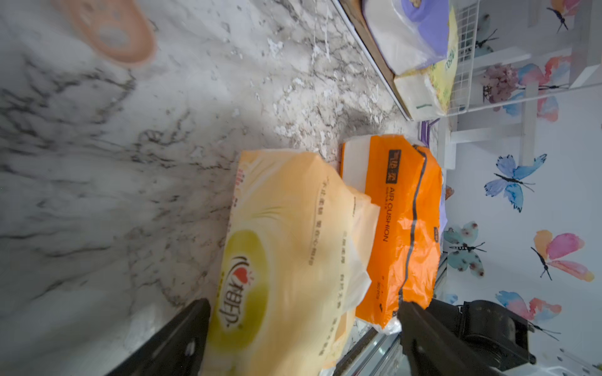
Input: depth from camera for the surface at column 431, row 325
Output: ~3.0 in
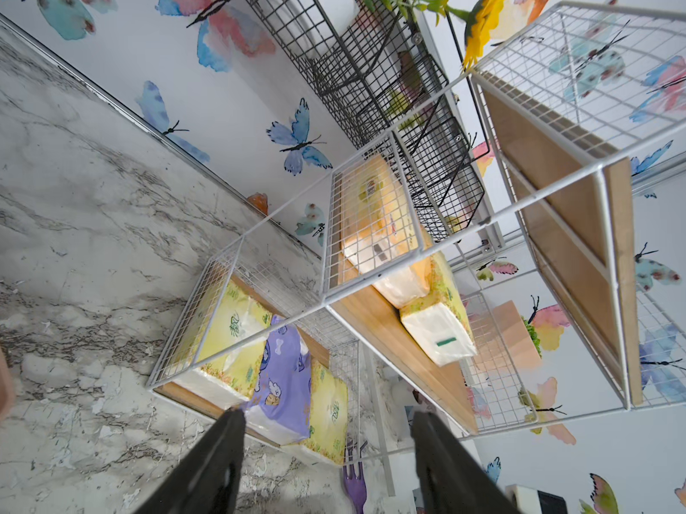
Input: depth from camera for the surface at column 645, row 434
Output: ~22.6 in
